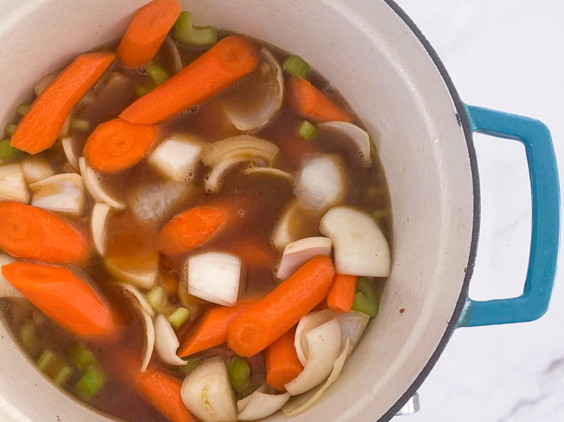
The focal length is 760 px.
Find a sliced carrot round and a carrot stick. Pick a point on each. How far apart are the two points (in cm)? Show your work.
Sliced carrot round: at (118, 145), depth ≈ 34.9 cm
Carrot stick: at (195, 82), depth ≈ 34.8 cm
Difference across the image ≈ 4.5 cm
Depth difference = 34.9 - 34.8 = 0.1 cm
Distance = √(difference across the image² + depth difference²) = √(4.5² + 0.1²) = 4.5 cm
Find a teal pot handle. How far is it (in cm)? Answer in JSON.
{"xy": [538, 224], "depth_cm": 29.6}
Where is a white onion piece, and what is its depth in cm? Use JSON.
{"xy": [269, 102], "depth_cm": 36.1}
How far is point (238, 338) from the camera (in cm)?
33.4
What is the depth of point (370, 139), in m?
0.359
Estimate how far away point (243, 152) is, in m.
0.354
